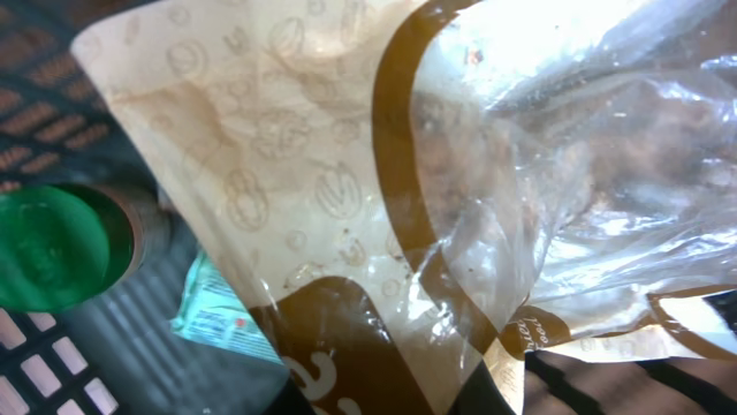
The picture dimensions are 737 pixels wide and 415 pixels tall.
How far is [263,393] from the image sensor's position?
0.292 meters

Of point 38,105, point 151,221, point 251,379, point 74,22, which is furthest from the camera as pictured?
point 251,379

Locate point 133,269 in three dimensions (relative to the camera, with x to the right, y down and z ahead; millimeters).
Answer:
(-143, 36, 223)

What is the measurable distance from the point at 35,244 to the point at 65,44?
0.100 metres

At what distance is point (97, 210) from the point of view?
191mm

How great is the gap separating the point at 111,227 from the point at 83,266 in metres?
0.023

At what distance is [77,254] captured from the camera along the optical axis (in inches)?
7.46

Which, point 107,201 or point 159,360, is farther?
point 159,360

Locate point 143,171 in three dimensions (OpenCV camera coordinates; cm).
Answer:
(-16.3, -2.7, 26.7)

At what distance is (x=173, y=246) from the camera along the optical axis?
10.84 inches

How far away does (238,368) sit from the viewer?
0.289 meters

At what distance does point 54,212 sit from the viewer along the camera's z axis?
186mm

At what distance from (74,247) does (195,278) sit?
7.8 cm

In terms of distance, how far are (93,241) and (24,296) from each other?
4.4cm

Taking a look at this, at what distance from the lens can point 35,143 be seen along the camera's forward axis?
215 millimetres

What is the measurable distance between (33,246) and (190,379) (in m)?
0.153

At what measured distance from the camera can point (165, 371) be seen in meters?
0.282

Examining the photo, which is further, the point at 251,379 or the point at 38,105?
the point at 251,379

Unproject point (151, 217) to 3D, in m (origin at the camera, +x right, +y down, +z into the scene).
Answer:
(-0.143, 0.006, 0.243)

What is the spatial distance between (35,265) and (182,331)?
9.6 centimetres

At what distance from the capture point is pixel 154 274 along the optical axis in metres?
0.275

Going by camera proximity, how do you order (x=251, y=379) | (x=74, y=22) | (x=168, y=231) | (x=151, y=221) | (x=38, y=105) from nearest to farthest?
1. (x=74, y=22)
2. (x=38, y=105)
3. (x=151, y=221)
4. (x=168, y=231)
5. (x=251, y=379)

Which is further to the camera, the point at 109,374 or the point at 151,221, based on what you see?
the point at 109,374
